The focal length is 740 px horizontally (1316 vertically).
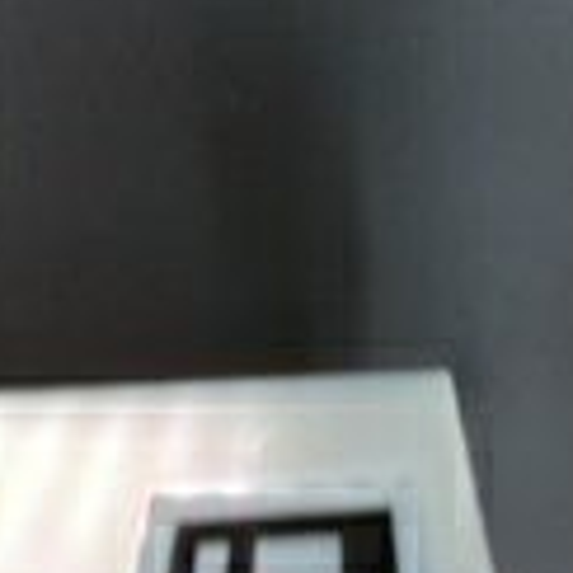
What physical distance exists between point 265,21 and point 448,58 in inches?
0.86

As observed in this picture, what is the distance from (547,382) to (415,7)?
0.110 feet

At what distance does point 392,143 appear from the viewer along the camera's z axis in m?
0.09

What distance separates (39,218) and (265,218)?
1.05 inches

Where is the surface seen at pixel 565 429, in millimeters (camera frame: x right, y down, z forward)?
(37, 11, 97)

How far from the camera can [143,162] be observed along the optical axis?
0.295 feet

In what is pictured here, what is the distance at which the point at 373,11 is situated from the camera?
8.6 centimetres

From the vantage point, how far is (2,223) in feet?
0.30

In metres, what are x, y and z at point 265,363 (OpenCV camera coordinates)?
(-0.003, 0.006, 0.095)

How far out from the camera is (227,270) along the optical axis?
93 millimetres

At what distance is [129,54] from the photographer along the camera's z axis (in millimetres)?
87

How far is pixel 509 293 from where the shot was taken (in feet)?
0.30

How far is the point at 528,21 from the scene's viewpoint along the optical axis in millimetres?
85

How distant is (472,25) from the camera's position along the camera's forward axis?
0.281 feet

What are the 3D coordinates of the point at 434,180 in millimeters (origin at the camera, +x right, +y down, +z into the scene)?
(18, -7, 90)

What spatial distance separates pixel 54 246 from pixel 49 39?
14 millimetres
